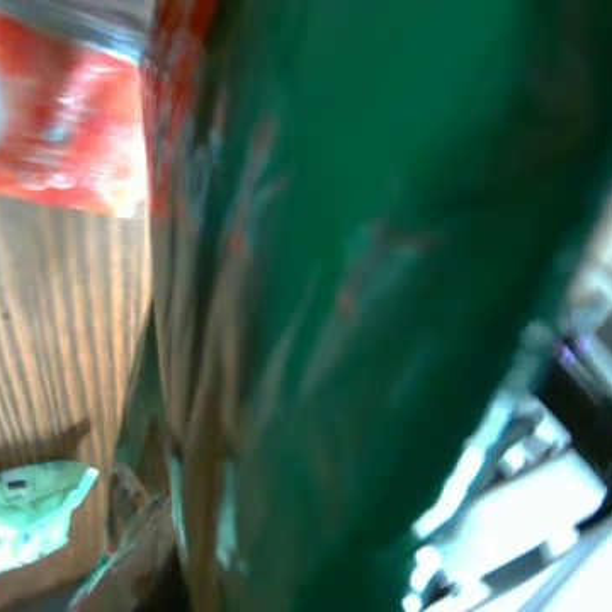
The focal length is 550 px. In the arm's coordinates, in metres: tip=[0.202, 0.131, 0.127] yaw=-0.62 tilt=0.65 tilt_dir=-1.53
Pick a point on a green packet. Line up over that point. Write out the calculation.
Green packet: at (17, 504)
Spot straight below the gripper: (83, 134)
Gap right in the image ≈ -0.088 m
Gap up in the image ≈ -0.212 m
Image right, in the arm's axes = (cos(yaw), sin(yaw)) = (cos(-0.62), sin(-0.62)) = (0.814, -0.581)
Image up, in the arm's axes = (-sin(yaw), cos(yaw)) = (0.581, 0.814)
Move = gap right · image right + gap up · image up = -0.088 · (0.814, -0.581) + (-0.212) · (0.581, 0.814) = (-0.195, -0.121) m
Target = tip + move = (0.202, 0.131) + (-0.195, -0.121) = (0.007, 0.010) m
Distance to move = √((-0.195)² + (-0.121)²) = 0.229 m
Lined up to begin with (within 0.02 m)? 0.229 ≥ 0.02, so no
